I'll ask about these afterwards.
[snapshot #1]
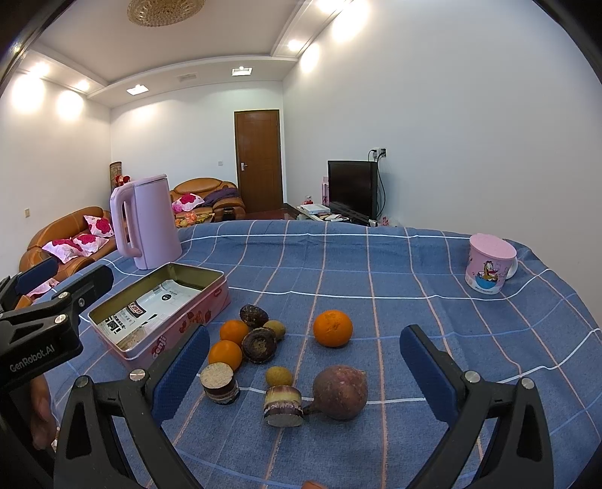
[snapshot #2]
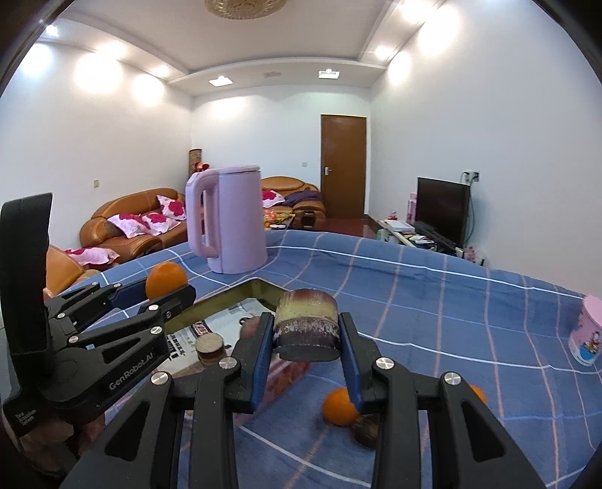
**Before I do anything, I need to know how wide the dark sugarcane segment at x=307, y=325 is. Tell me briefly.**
Best guess: 29 mm.

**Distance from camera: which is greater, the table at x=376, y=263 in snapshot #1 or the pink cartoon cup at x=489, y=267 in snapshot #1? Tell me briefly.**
the table

